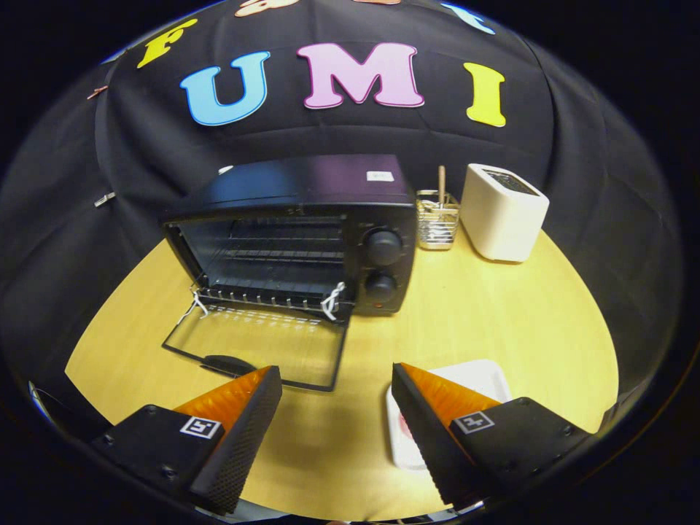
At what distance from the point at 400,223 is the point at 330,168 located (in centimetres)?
16.2

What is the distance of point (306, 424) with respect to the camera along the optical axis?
0.216m

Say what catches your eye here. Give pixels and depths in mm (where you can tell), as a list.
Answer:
- wire utensil holder (437, 222)
- black toaster oven (302, 219)
- white toaster (504, 211): 352 mm
- white tray (484, 379): 239 mm
- light wooden table (506, 313): 323 mm

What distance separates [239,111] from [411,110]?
1.772 ft

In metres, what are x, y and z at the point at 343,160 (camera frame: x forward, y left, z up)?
(0.349, 0.008, 0.186)

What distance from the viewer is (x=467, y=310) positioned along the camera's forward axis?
0.337 metres

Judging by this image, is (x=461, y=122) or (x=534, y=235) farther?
(x=461, y=122)

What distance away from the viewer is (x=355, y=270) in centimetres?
28.6

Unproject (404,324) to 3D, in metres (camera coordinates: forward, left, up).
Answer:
(0.328, -0.079, -0.102)

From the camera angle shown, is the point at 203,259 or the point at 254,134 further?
the point at 254,134

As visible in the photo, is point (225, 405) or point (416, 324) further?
point (416, 324)

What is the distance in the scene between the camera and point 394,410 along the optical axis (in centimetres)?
21.8

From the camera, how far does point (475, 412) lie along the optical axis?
7.3 cm

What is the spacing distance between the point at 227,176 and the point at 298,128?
0.417 meters

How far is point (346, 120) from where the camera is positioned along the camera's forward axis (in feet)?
1.998

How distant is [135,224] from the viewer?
0.683m

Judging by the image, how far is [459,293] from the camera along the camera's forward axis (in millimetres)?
367

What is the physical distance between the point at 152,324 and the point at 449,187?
37.29 inches
